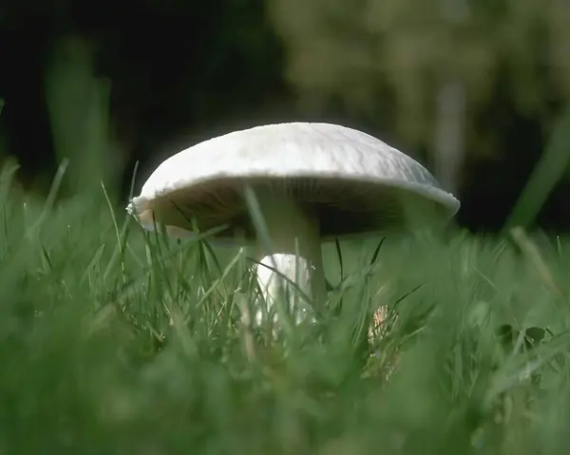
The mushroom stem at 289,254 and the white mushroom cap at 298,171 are 2.4 in apart.
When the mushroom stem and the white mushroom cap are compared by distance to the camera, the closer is the white mushroom cap.
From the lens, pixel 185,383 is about 10.3 in away.
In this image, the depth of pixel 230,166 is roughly 13.3 in.
